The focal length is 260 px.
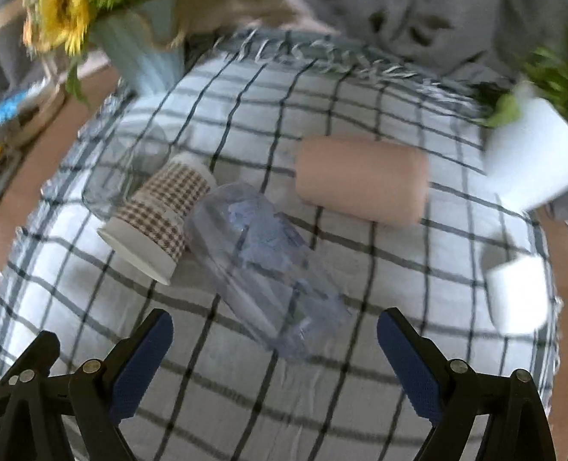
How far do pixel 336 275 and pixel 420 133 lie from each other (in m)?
0.232

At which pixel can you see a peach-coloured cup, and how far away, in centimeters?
[361, 187], 19.9 centimeters

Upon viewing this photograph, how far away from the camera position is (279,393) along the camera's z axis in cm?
17.4

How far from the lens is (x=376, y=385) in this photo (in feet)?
0.578

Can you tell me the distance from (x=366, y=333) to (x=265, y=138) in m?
0.226

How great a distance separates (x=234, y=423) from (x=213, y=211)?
163 mm

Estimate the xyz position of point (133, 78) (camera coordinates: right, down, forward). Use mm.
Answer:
(-221, -229, 300)

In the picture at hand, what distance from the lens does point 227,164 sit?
0.268 meters

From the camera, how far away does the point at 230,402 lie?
0.555 feet

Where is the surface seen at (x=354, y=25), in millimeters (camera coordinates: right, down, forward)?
(109, -310, 302)

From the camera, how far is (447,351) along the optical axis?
0.186 m

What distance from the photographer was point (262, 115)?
0.998 ft

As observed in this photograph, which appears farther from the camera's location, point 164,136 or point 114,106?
point 114,106

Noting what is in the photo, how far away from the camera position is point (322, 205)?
0.230m

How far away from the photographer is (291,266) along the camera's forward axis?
0.548ft

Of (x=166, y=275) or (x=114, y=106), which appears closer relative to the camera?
(x=166, y=275)

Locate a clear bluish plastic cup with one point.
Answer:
(262, 259)

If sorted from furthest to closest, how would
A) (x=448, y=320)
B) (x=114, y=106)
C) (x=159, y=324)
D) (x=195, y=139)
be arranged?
(x=114, y=106) → (x=195, y=139) → (x=448, y=320) → (x=159, y=324)

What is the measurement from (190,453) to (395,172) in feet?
0.909
